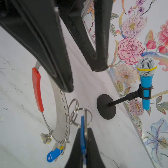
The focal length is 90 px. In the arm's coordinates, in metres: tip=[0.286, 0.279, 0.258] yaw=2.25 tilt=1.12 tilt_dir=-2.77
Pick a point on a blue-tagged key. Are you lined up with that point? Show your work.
Blue-tagged key: pixel (82, 139)
Where the gripper would land if it went straight down: (36, 140)
Offset right in the picture ≈ -0.010 m (as if seen from straight overhead; perspective puts the point's pixel right of the landing spot)
Offset up in the picture ≈ -0.006 m
Picture right, in the arm's axes = (cos(yaw), sin(yaw)) = (cos(2.25), sin(2.25)) = (-0.628, 0.778)
Picture up, in the arm's axes = (-sin(yaw), cos(yaw)) = (-0.778, -0.628)
Move = offset right · picture right + offset up · picture up = -0.010 · (-0.628, 0.778) + (-0.006) · (-0.778, -0.628) = (0.011, -0.004) m
New position = tip + move = (0.286, 0.279) + (0.011, -0.004) = (0.297, 0.275) m
Distance to move = √(0.011² + (-0.004)²) = 0.012 m
Lined up (within 0.02 m)? 0.012 < 0.02, so yes
